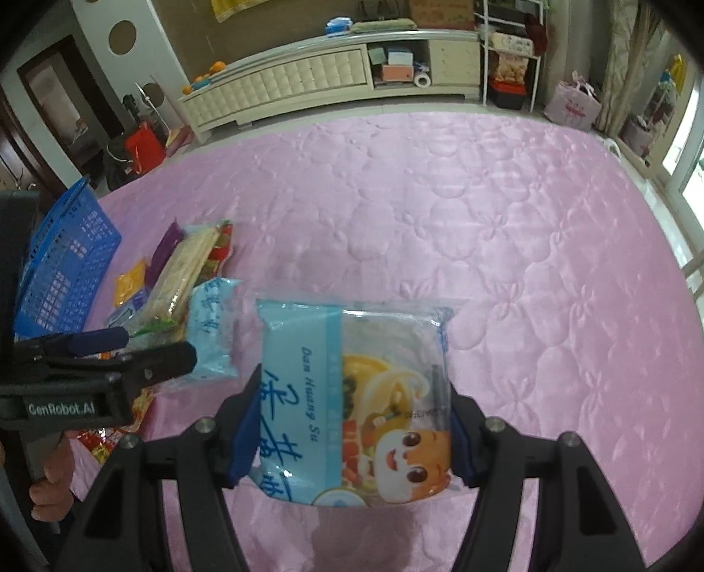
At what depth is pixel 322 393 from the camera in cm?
8.5

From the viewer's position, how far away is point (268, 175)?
0.311 m

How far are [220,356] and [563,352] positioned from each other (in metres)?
0.235

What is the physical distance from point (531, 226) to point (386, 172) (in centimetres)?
15.4

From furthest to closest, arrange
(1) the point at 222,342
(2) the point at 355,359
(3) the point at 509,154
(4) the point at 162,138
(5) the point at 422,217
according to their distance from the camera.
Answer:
(4) the point at 162,138 → (3) the point at 509,154 → (5) the point at 422,217 → (1) the point at 222,342 → (2) the point at 355,359

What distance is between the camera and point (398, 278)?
20.9 centimetres

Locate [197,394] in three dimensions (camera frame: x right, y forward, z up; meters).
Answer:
(-0.122, 0.185, -0.084)

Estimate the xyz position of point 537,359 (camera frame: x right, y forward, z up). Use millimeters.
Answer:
(127, 157, -49)

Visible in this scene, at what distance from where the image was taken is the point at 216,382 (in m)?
0.188

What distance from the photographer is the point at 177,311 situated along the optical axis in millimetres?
183

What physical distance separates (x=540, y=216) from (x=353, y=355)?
9.22 inches

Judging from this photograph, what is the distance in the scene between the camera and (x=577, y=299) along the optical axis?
0.171m

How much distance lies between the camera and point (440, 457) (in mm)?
74

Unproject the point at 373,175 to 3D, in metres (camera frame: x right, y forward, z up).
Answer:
(0.022, 0.276, 0.115)

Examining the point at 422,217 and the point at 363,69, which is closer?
the point at 422,217

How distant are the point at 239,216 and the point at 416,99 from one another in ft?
4.464

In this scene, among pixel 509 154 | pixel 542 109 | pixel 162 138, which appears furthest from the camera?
pixel 162 138

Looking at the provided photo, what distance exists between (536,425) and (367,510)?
0.119 m

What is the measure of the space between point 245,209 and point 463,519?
33.5 centimetres

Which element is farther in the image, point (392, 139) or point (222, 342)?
point (392, 139)

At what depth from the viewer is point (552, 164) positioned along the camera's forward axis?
0.827 feet

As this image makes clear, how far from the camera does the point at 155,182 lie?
0.398 meters

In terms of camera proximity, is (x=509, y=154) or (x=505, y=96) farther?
(x=505, y=96)
